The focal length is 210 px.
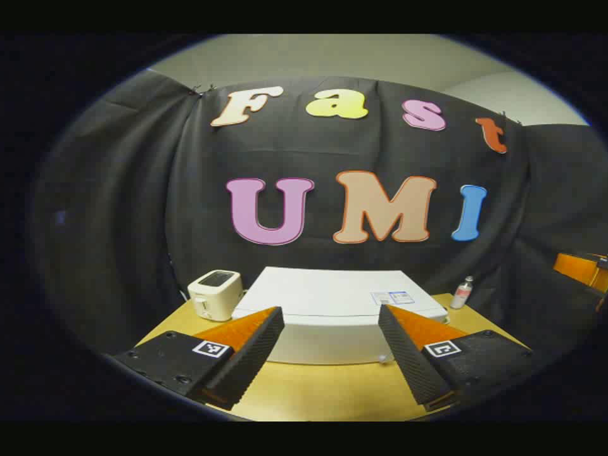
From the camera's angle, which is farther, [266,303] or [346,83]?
[346,83]

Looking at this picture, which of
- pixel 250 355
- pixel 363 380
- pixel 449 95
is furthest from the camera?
pixel 449 95

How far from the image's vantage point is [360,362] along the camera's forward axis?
1.154 ft

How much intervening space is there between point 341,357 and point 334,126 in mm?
766

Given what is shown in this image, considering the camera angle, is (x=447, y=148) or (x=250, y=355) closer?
(x=250, y=355)

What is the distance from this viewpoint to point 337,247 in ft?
2.10

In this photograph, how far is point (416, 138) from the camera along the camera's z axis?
60.1 cm

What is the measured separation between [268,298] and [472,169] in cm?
84.3

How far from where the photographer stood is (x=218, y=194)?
688 mm

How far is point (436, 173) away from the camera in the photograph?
0.59 meters

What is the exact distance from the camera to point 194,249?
71.3 centimetres

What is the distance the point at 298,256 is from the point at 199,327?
436 mm

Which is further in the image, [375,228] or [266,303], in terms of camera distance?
[375,228]

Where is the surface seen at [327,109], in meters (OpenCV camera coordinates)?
(0.068, -0.483, 0.610)

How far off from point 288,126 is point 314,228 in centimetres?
42.0

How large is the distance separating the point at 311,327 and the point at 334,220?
401 mm

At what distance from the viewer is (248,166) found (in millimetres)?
666

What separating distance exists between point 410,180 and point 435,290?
47.5 cm

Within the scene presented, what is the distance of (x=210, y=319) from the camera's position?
54.3 centimetres

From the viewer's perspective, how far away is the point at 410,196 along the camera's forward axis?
1.944 feet

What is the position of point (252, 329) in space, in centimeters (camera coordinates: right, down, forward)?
(-3.4, 7.1, 10.9)

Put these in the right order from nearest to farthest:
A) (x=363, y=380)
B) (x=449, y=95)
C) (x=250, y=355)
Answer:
(x=250, y=355)
(x=363, y=380)
(x=449, y=95)

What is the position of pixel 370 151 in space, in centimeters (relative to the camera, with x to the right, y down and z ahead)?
(21.8, -29.7, 61.0)
